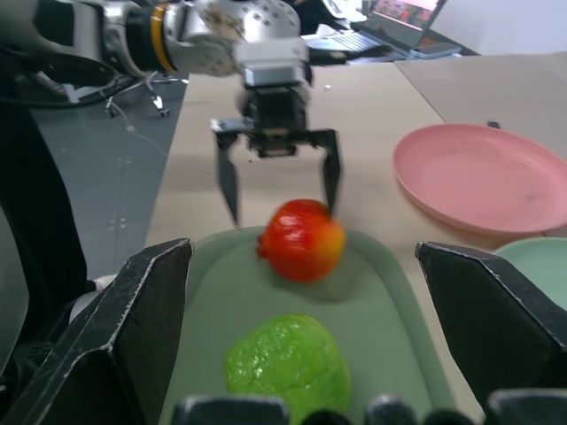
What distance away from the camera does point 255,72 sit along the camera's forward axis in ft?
0.80

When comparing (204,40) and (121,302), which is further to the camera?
(204,40)

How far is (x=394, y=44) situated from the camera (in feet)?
3.76

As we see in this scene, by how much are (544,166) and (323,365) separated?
0.37 m

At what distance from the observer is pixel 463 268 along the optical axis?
80 mm

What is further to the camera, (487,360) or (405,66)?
(405,66)

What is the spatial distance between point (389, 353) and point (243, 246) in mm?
153

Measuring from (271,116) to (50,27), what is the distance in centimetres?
20.9

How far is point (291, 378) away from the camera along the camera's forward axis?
18.9 centimetres

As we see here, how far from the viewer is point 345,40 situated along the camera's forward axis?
1.19 metres

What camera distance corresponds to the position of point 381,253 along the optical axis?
12.56 inches

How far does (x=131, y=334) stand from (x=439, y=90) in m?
0.64

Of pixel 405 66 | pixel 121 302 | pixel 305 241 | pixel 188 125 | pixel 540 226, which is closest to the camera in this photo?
pixel 121 302

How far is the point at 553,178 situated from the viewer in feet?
1.26

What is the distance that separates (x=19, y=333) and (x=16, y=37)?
0.845 ft

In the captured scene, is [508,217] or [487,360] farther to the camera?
[508,217]

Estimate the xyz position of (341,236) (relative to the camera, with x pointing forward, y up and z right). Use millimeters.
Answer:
(282, -19, 49)

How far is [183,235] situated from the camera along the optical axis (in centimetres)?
34.7

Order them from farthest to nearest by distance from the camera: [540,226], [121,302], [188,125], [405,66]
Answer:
[405,66], [188,125], [540,226], [121,302]

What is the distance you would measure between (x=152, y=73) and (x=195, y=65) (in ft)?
0.16

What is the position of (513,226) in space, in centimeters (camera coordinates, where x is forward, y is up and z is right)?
(33.6, -1.3, 22.4)

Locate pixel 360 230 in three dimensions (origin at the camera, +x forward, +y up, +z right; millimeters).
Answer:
(343, -18, 78)

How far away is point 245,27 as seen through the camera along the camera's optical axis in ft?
0.94
